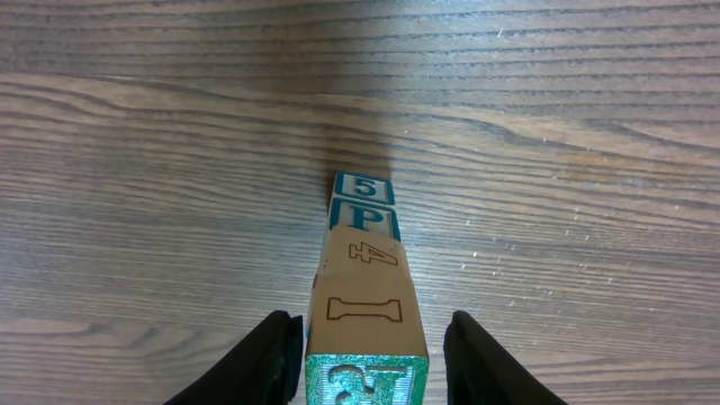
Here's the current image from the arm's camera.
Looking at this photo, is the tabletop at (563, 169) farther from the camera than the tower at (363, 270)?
Yes
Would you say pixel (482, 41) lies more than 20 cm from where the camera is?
No
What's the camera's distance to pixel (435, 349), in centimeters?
Roughly 25.4 cm
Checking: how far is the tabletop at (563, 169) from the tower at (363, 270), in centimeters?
Roughly 13.9 cm
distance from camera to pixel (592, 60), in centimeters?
Roughly 17.0 cm
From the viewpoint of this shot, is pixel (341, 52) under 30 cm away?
Yes
